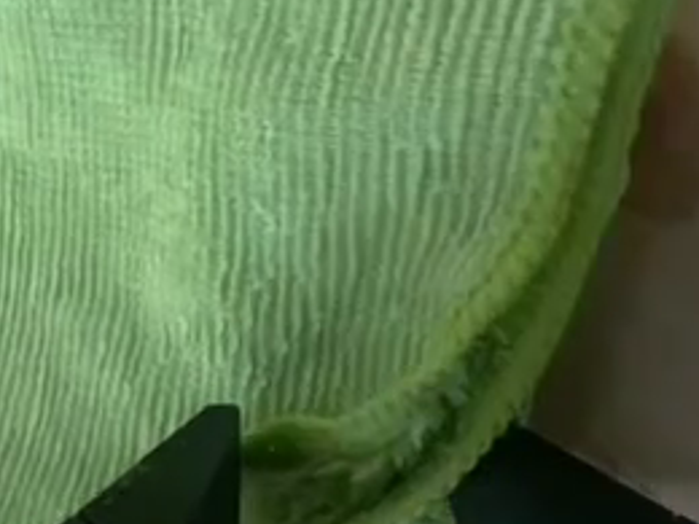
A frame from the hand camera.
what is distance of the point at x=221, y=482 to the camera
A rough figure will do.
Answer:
About 0.08 meters.
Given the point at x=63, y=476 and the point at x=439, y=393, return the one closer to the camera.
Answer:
The point at x=439, y=393.
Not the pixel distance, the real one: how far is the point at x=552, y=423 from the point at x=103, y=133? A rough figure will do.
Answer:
About 0.07 meters.
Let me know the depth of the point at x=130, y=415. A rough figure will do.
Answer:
About 0.12 meters.
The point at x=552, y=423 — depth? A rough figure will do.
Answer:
About 0.11 meters.
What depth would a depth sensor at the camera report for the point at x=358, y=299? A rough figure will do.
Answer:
About 0.10 meters.
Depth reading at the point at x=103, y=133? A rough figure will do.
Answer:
About 0.12 meters.
